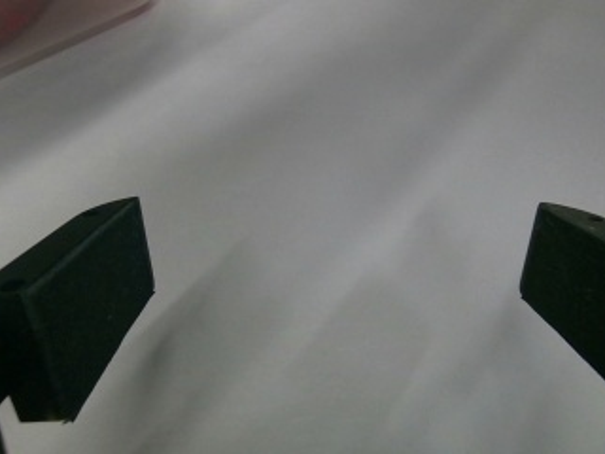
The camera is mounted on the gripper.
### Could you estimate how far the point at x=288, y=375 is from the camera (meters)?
0.111 m

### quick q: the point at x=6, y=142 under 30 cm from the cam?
Yes

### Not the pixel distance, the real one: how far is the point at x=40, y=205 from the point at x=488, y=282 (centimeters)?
14.2 cm

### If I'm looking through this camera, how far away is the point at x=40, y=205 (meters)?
0.130 m

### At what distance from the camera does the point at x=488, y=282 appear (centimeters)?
12.6 cm

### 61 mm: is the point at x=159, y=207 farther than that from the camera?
Yes

